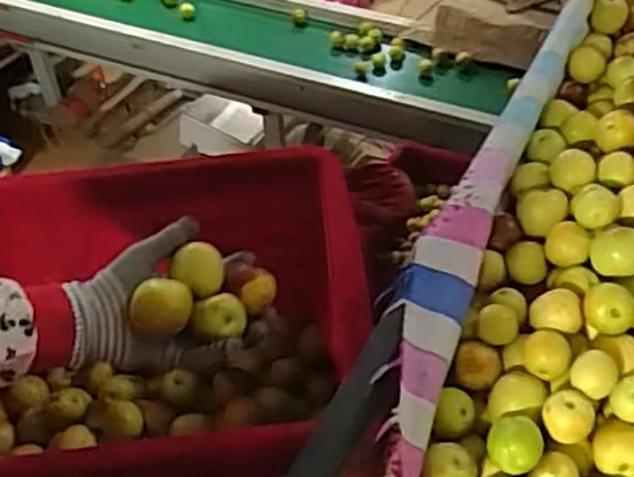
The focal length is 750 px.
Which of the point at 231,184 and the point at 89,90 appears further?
the point at 89,90

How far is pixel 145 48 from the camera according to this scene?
1.647 meters

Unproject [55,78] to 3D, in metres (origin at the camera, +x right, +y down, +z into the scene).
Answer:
(-0.667, -0.409, 1.956)

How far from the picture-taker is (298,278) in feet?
2.776

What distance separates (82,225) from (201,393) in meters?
0.215

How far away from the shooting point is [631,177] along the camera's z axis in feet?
1.974

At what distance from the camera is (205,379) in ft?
2.604

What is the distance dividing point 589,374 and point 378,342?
0.486 ft

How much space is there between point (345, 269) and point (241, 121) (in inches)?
46.70

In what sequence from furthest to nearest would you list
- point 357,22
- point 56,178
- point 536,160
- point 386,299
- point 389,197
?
1. point 357,22
2. point 389,197
3. point 56,178
4. point 536,160
5. point 386,299

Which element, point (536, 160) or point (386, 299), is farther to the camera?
point (536, 160)

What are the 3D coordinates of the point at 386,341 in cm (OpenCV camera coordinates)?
(5.1, 7.5, 54.1)

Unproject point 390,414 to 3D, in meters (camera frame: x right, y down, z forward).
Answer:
(0.049, 0.118, 0.497)

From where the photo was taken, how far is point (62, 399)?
807 mm

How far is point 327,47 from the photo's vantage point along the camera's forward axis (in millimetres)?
1690

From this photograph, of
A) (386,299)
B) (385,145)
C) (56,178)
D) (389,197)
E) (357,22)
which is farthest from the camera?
(385,145)

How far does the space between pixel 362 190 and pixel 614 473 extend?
0.847m

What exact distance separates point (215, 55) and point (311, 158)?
2.999 ft

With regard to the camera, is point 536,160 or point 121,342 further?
point 536,160

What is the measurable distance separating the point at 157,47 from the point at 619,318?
1324 millimetres

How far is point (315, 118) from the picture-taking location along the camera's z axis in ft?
5.140

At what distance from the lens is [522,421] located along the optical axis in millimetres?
502

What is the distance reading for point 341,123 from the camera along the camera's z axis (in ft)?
5.113
